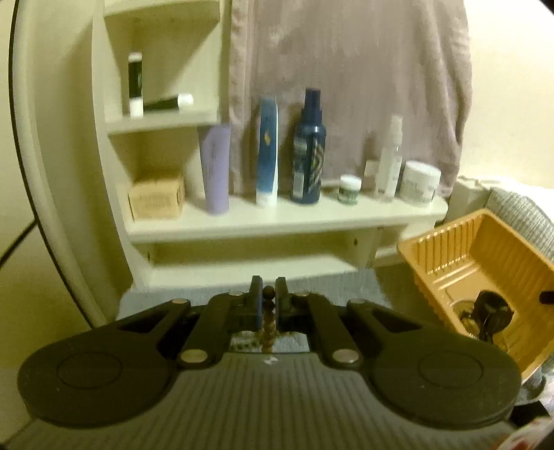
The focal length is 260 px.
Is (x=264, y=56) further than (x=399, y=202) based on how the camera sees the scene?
No

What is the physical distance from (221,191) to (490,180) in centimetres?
53.7

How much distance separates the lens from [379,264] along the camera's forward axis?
375 mm

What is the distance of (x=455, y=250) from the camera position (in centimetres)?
33.2

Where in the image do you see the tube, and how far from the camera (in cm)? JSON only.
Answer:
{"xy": [216, 170], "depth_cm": 27.9}

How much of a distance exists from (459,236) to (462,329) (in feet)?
0.611

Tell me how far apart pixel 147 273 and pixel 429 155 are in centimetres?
48.3

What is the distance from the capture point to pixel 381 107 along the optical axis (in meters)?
0.318

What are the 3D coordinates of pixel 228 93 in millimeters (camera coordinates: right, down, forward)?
(-50, -151, 281)

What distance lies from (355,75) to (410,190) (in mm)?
185

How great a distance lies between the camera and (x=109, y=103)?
0.204 meters

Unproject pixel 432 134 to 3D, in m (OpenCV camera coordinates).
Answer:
(0.270, -0.143, 0.350)

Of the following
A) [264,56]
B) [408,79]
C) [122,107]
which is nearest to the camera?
[122,107]

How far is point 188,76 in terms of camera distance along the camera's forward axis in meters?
0.271

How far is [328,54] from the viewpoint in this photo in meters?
0.272

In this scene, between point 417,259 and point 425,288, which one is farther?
point 417,259

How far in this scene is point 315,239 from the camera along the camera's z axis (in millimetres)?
425

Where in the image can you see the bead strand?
(268, 318)

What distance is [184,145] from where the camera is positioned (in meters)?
0.316
